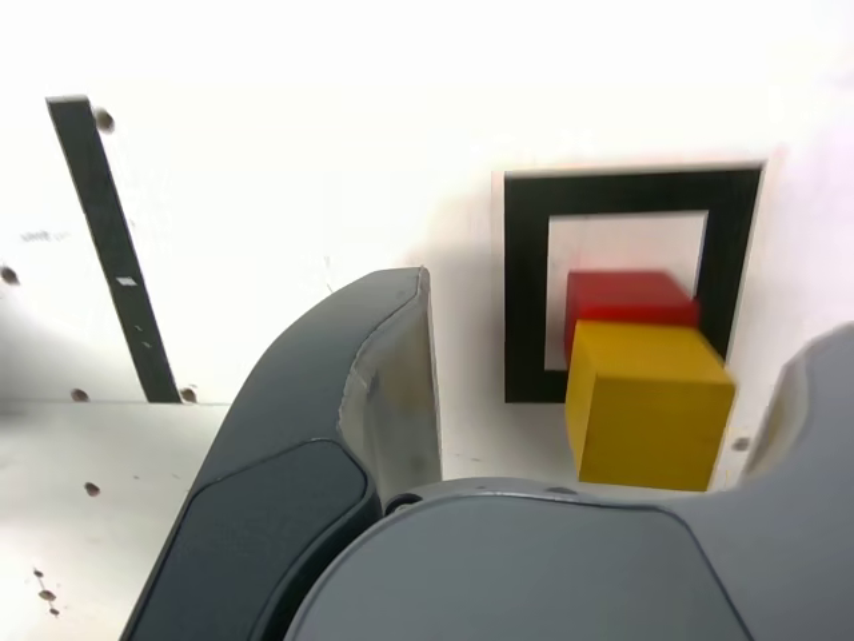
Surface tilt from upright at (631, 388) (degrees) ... 86
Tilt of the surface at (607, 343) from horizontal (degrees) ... 88
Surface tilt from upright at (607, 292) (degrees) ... 0
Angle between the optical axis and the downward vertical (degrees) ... 25
